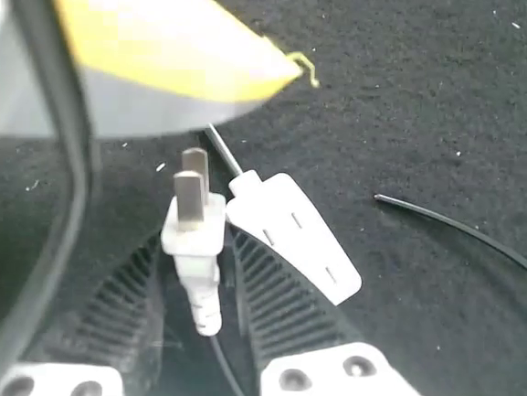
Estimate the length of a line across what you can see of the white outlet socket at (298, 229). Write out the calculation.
Actual span ≈ 5.8 cm
Opposite edges: (234, 179), (361, 279)
Apparent span = √((361 − 234)² + (279 − 179)²) = 162 px
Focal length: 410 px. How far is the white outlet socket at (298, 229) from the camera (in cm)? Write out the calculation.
Depth = focal length × actual span / apparent span = 410 × 5.8 / 162 = 14.7 cm
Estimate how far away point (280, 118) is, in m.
0.175
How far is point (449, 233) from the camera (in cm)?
17.3
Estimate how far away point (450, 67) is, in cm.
19.5
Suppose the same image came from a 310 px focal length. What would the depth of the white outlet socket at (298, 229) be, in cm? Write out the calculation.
Depth = focal length × actual span / apparent span = 310 × 5.8 / 162 = 11.1 cm
